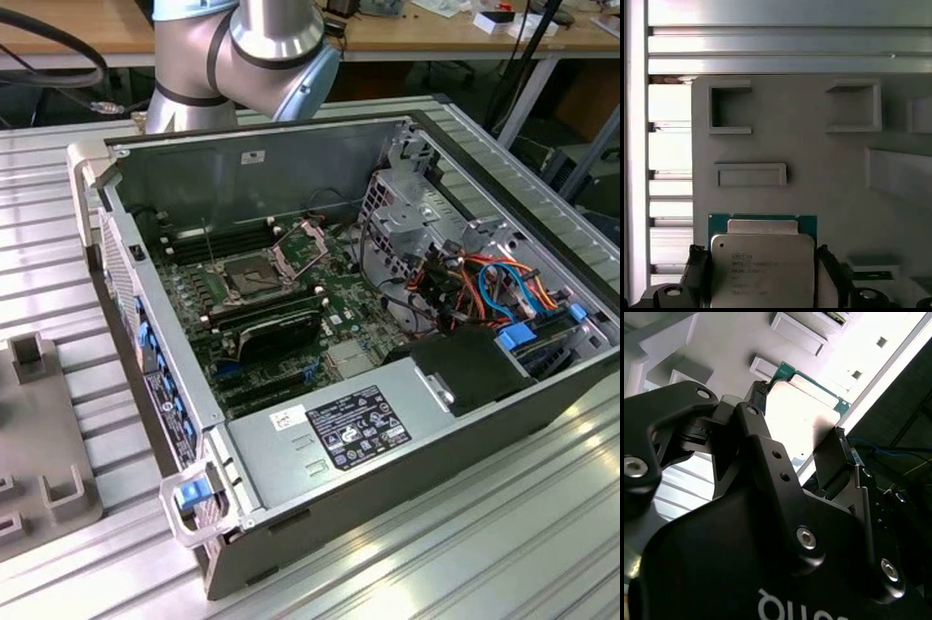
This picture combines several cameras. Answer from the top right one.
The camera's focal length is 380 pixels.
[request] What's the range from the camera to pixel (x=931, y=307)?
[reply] 106 millimetres
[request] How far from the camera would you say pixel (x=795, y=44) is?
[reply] 310 millimetres
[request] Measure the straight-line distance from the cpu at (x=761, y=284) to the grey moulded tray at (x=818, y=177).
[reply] 169 millimetres
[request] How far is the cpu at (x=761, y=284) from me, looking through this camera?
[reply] 150 millimetres
